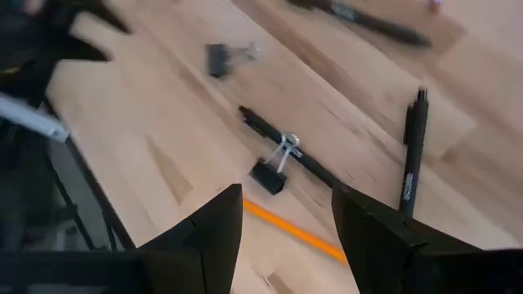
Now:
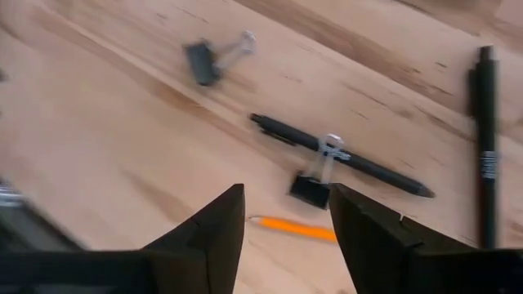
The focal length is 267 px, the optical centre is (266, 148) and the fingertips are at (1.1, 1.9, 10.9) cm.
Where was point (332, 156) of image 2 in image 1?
[289, 151]
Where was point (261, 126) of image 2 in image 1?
[245, 116]
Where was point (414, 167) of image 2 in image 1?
[352, 176]
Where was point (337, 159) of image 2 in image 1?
[292, 154]
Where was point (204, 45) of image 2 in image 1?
[222, 46]
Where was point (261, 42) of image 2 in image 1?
[262, 52]
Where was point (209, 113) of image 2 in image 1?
[212, 99]
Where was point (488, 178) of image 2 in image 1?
[405, 198]
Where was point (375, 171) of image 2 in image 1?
[318, 171]
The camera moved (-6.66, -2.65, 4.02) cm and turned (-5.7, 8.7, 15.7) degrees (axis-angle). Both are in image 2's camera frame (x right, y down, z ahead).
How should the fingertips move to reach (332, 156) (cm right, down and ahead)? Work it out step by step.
Same point in image 1: (289, 151)
Lens distortion: small
Without the rotation = (289, 151) rotated by (5.7, -8.7, -15.7) degrees = (245, 124)
Disparity in x = 245 - 332 = -87 px
Pixels from centre = 245 - 266 = -21 px
Depth = (focal length * move right - pixels from centre * move ahead) / disparity = (267 * (-6.66) - (-21) * 4.02) / (-87) = (-1778.22 - (-84.42)) / (-87) = -1693.8 / (-87) = 19.5 cm
Right of the camera = (x - centre x) * depth / focal length = (332 - 266) * 19.5 / 267 = 4.8 cm
Down from the camera = (y - centre y) * depth / focal length = (156 - 148) * 19.5 / 267 = 0.6 cm
Offset = (right, down, depth) - fingertips = (4.8, 0.6, 19.5) - (1.1, 1.9, 10.9) = (3.7, -1.3, 8.6) cm
Between the fingers? no
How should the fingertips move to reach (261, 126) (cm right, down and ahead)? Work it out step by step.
Same point in image 1: (245, 116)
Lens distortion: small
Without the rotation = (245, 116) rotated by (5.7, -8.7, -15.7) degrees = (191, 101)
Disparity in x = 191 - 261 = -70 px
Pixels from centre = 191 - 266 = -75 px
Depth = (focal length * move right - pixels from centre * move ahead) / disparity = (267 * (-6.66) - (-75) * 4.02) / (-70) = (-1778.22 - (-301.5)) / (-70) = -1476.72 / (-70) = 21.1 cm
Right of the camera = (x - centre x) * depth / focal length = (261 - 266) * 21.1 / 267 = -0.4 cm
Down from the camera = (y - centre y) * depth / focal length = (126 - 148) * 21.1 / 267 = -1.7 cm
Offset = (right, down, depth) - fingertips = (-0.4, -1.7, 21.1) - (1.1, 1.9, 10.9) = (-1.5, -3.6, 10.2) cm
Between the fingers? no
